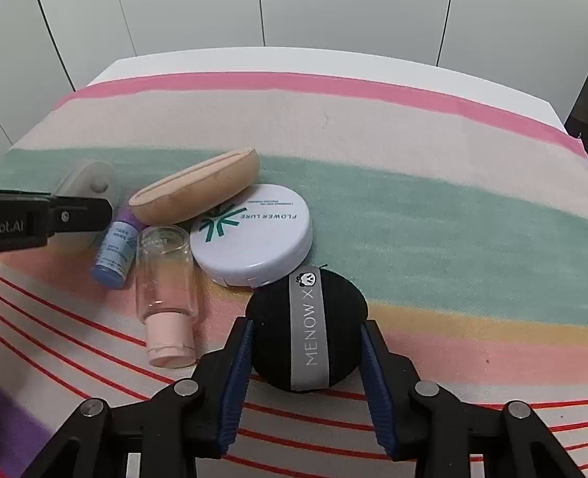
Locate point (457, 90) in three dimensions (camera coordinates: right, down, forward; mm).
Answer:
(150, -138, 245)

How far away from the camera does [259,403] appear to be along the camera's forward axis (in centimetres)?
11.7

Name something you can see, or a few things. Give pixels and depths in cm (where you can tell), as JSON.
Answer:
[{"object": "white compact", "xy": [254, 235], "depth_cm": 13.5}, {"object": "tan sponge", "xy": [197, 193], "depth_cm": 13.4}, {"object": "clear bottle", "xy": [166, 282]}, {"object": "purple-capped bottle", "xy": [116, 250], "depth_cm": 14.3}, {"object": "grey MENOW band", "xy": [306, 328]}]

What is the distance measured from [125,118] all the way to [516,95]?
1.247 ft

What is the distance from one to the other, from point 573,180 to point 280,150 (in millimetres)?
232

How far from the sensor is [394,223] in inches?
6.42

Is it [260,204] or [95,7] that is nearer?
[260,204]

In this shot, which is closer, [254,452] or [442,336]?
[254,452]

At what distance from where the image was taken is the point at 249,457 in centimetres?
10.5

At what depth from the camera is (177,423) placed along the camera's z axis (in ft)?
0.200

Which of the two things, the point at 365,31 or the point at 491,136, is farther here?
the point at 365,31

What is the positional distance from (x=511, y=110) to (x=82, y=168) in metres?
0.341

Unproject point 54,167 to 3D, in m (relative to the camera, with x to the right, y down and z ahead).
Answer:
(-0.207, -0.062, 0.215)

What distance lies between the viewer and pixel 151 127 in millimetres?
228

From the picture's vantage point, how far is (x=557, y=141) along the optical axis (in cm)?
20.7

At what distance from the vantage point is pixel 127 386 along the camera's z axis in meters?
0.121

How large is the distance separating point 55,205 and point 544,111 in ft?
1.330

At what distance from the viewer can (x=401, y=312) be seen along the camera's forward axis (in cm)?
13.6
